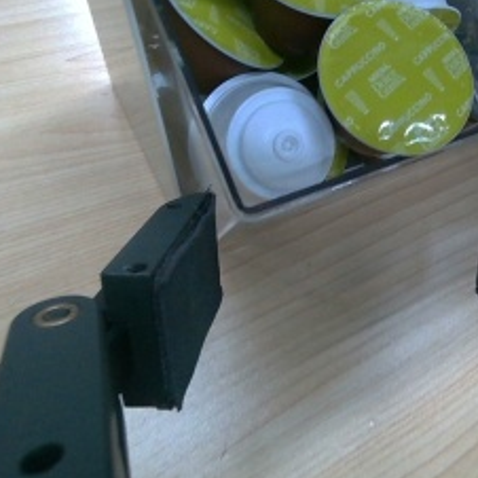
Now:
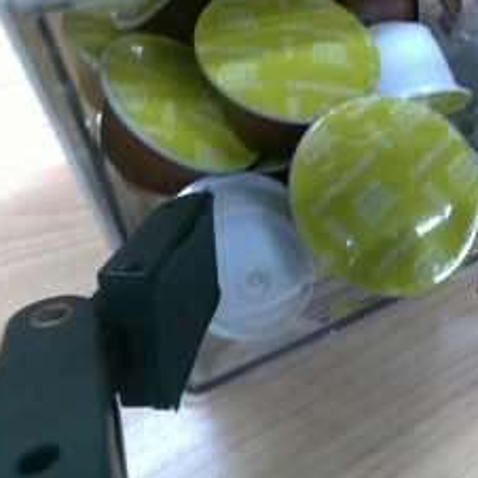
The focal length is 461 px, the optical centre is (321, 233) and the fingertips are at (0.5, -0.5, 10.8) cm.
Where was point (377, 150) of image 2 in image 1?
[387, 41]
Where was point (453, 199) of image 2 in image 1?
[447, 83]
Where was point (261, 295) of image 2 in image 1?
[294, 156]
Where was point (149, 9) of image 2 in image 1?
out of view
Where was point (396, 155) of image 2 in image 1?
[402, 46]
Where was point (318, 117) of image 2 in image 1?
[340, 13]
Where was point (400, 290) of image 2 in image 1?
[406, 151]
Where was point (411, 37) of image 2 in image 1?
out of view
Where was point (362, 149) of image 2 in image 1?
[376, 39]
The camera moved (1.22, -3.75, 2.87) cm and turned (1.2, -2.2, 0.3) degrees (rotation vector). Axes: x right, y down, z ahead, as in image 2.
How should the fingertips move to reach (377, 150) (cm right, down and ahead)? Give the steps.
Match in image 1: (387, 41)
Lens distortion: small
Corrected for the turn = (387, 41) rotated by (-1.2, 2.2, -0.3) degrees = (404, 51)
Parallax in y = 51 − 150 = -99 px
Pixels from centre = 51 − 233 = -182 px
Depth = (focal length × move down − pixels from centre × move ahead) / parallax = (461 × (-3.75) − (-182) × 2.87) / (-99) = (-1728.75 − (-522.34)) / (-99) = -1206.41 / (-99) = 12.2 cm
Right of the camera = (x − centre x) × depth / focal length = (377 − 321) × 12.2 / 461 = 1.5 cm
Down from the camera = (y − centre y) × depth / focal length = (150 − 233) × 12.2 / 461 = -2.2 cm
From the fingertips = (right, down, depth) − fingertips = (1.5, -2.2, 12.2) − (0.5, -0.5, 10.8) = (1.0, -1.7, 1.4) cm
Between the fingers? no
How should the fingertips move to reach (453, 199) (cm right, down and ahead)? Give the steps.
Match in image 1: (447, 83)
Lens distortion: small
Corrected for the turn = (447, 83) rotated by (-1.2, 2.2, -0.3) degrees = (465, 91)
Parallax in y = 91 − 199 = -108 px
Pixels from centre = 91 − 233 = -142 px
Depth = (focal length × move down − pixels from centre × move ahead) / parallax = (461 × (-3.75) − (-142) × 2.87) / (-108) = (-1728.75 − (-407.54)) / (-108) = -1321.21 / (-108) = 12.2 cm
Right of the camera = (x − centre x) × depth / focal length = (453 − 321) × 12.2 / 461 = 3.5 cm
Down from the camera = (y − centre y) × depth / focal length = (199 − 233) × 12.2 / 461 = -0.9 cm
From the fingertips = (right, down, depth) − fingertips = (3.5, -0.9, 12.2) − (0.5, -0.5, 10.8) = (3.0, -0.4, 1.4) cm
Between the fingers? maybe
